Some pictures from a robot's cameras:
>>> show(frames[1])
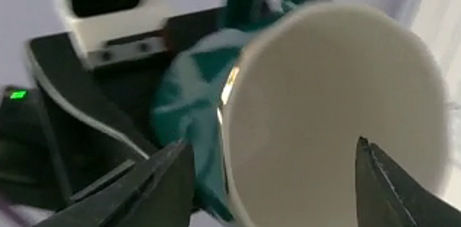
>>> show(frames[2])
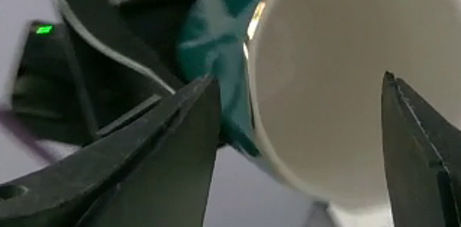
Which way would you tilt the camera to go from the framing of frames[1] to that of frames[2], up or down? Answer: down
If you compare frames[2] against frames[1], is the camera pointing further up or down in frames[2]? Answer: down
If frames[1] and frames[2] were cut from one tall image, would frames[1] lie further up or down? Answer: up
